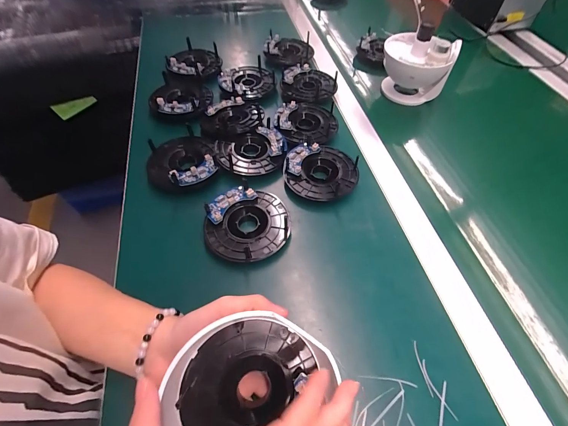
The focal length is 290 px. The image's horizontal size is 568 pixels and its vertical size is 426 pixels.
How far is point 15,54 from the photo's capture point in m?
0.69

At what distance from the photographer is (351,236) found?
0.35m

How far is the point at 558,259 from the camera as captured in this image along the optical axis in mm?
1099

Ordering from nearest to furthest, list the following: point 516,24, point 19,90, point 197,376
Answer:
point 197,376
point 516,24
point 19,90

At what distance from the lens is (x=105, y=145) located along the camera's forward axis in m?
0.87

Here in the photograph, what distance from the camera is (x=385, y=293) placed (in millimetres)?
311

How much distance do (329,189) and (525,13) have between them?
733 millimetres

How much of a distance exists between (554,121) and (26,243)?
4.330ft

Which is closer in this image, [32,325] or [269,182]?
[32,325]

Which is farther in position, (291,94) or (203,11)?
(203,11)

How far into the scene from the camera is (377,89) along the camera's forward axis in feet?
2.05

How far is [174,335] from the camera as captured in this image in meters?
0.22

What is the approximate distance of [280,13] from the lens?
0.75 meters

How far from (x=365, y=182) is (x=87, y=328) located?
1.159 feet

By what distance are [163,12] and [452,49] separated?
0.62 m

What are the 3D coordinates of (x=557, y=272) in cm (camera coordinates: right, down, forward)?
(110.2, 24.0, 109.2)

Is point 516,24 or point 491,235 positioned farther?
point 491,235

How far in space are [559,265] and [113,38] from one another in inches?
67.24

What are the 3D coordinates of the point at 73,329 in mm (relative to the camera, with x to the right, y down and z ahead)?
(-177, 100, 247)

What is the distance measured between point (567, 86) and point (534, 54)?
0.635ft

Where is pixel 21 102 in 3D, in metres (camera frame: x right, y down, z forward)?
(-0.668, -0.280, 0.775)

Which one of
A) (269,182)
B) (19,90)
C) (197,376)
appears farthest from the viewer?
(19,90)

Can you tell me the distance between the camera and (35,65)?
2.448 ft
